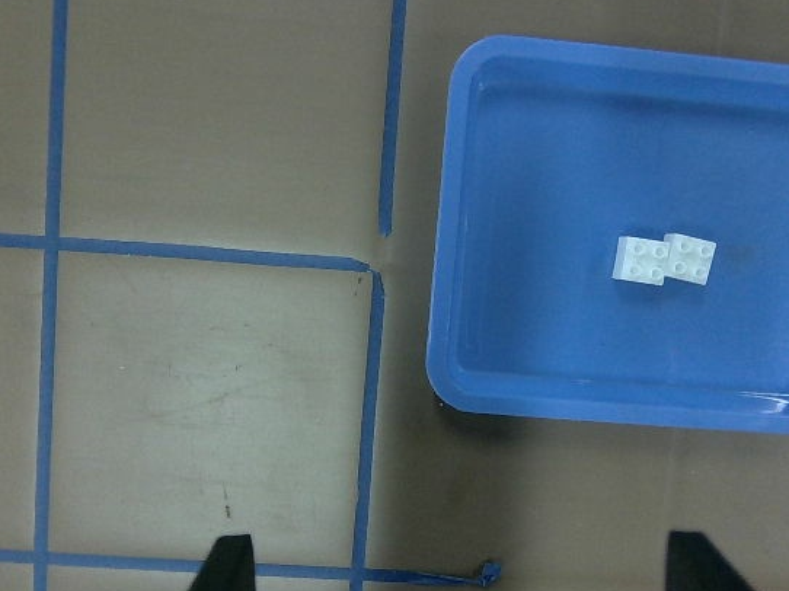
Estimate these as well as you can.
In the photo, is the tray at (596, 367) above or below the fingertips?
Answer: above
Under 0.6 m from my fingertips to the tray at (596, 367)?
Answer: yes
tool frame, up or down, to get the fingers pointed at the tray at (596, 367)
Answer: down
